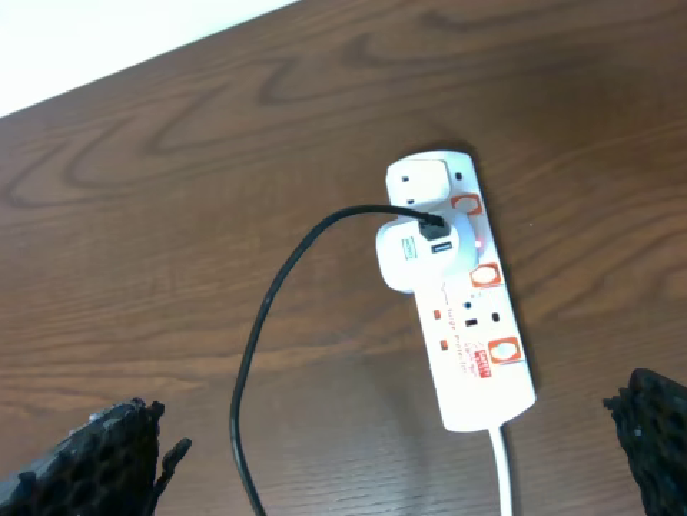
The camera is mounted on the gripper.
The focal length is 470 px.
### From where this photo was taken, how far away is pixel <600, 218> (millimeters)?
336mm.

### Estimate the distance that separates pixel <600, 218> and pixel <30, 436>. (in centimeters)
I get 54.9cm.

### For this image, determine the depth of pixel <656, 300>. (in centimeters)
31.4cm.

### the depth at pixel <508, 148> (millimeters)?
It's about 368mm away.

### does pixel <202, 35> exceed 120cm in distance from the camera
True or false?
false

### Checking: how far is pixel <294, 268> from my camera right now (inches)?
Around 16.0in.

